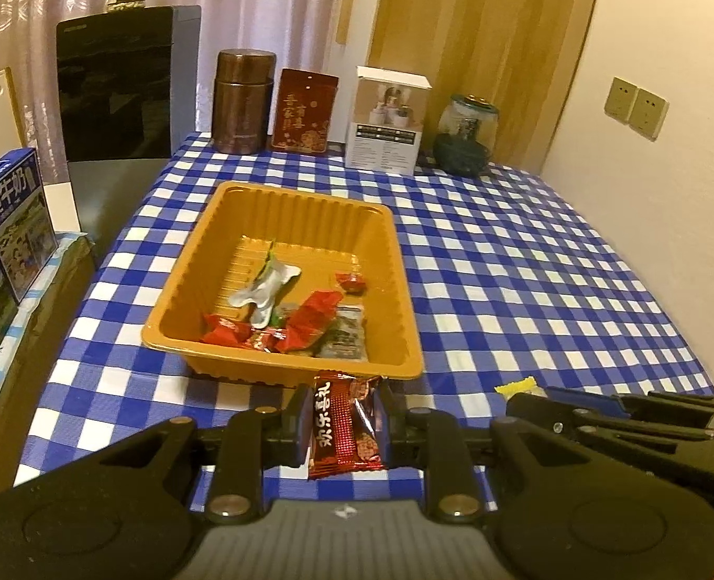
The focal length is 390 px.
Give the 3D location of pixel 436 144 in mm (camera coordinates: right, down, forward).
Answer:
(171, -309, 781)

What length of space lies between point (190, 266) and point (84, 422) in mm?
169

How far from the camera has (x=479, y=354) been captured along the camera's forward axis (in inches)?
15.90

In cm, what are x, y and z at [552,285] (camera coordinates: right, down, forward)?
(29.7, -0.8, 53.9)

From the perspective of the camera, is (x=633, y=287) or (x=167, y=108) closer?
(x=633, y=287)

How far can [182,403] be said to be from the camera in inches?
11.38

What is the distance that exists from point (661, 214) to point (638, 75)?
30.3cm

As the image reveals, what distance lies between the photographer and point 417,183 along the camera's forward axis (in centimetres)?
71.9

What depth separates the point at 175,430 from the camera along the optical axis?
0.274 ft

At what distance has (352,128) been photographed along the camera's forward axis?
67.6 centimetres

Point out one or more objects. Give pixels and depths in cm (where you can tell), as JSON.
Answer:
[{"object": "orange tray", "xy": [183, 305], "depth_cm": 31.0}, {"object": "dark red snack packet", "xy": [343, 428], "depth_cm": 13.4}, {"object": "small yellow candy wrapper", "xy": [515, 387]}]

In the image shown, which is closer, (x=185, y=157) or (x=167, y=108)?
(x=185, y=157)

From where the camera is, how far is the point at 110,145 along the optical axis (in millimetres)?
782

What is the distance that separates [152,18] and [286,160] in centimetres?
47.8

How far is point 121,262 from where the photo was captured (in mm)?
402

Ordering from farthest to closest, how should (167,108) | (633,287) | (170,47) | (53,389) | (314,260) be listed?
(167,108) > (170,47) > (633,287) > (314,260) > (53,389)

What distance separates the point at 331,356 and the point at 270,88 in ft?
1.807

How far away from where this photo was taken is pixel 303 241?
492mm
